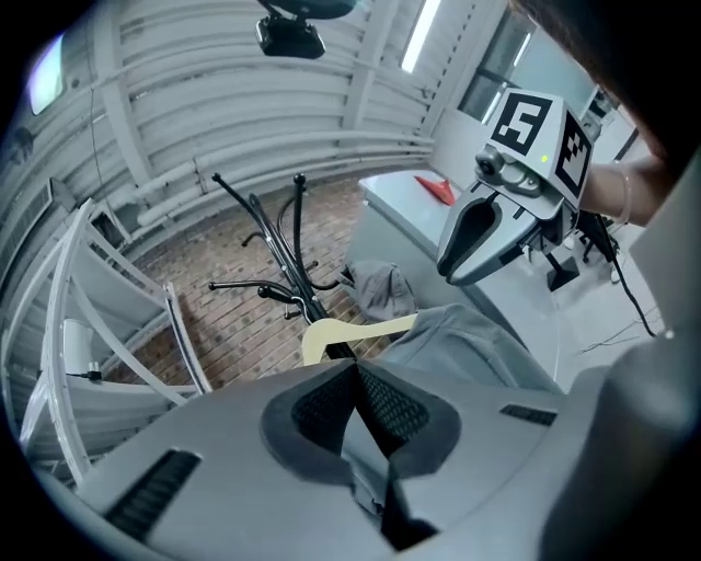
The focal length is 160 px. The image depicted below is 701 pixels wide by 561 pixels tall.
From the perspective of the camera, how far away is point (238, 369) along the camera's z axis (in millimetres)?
616

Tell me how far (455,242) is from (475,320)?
146 millimetres

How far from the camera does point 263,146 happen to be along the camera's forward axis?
2.848ft

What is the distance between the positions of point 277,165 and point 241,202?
39.36 inches

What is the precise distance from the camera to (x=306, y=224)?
113.8 cm

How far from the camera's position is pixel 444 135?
2128mm

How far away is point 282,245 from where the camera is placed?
0.387 meters

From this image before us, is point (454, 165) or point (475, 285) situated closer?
point (475, 285)

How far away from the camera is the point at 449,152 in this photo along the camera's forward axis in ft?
7.449

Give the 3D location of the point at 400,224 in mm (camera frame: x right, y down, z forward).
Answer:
(126, -145, 414)

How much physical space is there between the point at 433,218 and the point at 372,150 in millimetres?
1770

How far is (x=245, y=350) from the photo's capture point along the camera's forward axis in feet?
2.192

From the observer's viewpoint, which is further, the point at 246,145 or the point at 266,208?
the point at 266,208

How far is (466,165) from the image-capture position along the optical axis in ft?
7.278

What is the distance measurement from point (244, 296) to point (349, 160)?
162.6cm

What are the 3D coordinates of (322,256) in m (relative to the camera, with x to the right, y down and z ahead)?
(-0.190, -0.141, 1.032)

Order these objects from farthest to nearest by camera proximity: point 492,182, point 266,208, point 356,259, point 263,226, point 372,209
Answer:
point 266,208
point 356,259
point 372,209
point 263,226
point 492,182
